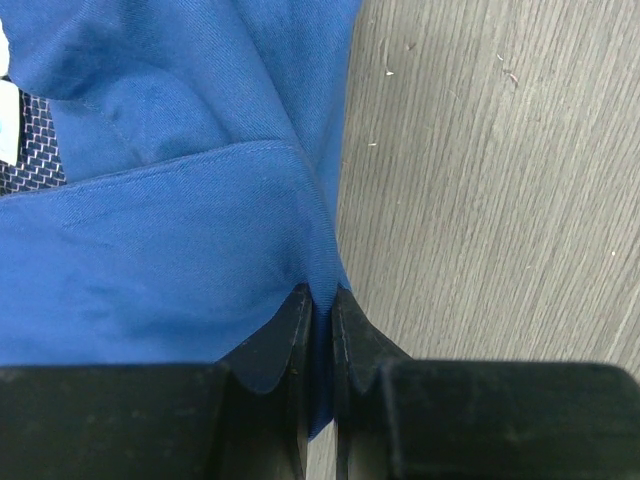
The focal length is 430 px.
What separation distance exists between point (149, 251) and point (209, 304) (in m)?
0.035

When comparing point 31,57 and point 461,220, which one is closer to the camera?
point 31,57

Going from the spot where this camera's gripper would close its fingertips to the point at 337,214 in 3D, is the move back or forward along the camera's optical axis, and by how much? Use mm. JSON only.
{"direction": "forward", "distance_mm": 85}

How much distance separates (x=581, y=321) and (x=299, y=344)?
19.2 centimetres

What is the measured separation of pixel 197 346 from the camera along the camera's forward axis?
0.673ft

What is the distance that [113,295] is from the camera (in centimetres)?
21.3

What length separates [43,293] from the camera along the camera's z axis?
0.767ft

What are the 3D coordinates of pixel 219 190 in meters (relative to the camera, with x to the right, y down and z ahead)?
(-0.038, -0.019, 0.167)

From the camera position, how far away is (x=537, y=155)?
20.0 cm

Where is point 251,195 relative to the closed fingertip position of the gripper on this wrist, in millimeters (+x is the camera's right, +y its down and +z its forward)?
(-26, -35, 13)

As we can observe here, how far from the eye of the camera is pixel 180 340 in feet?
0.679

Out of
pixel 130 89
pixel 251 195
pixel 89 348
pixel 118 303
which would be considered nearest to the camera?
pixel 251 195

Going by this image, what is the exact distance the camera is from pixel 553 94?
19.0 centimetres

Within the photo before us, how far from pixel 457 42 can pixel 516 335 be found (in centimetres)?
15.3

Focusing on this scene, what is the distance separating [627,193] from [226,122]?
0.600 ft

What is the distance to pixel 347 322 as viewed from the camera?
0.349 feet

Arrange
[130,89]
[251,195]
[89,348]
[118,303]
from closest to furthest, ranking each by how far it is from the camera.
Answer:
[251,195] < [130,89] < [118,303] < [89,348]

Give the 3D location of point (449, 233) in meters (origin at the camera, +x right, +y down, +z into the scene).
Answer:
(0.067, -0.003, 0.222)

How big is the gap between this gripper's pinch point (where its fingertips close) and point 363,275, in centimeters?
9.6

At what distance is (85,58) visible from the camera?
0.582 feet

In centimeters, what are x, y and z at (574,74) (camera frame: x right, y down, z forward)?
(11.1, -7.2, 18.6)

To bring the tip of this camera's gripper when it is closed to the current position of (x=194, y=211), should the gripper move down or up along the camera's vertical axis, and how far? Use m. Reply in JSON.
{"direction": "up", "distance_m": 0.030}

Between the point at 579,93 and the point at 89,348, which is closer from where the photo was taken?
the point at 579,93

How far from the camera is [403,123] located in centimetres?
21.0

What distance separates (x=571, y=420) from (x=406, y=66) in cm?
19.5

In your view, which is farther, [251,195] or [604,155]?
[604,155]

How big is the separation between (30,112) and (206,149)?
14.6 centimetres
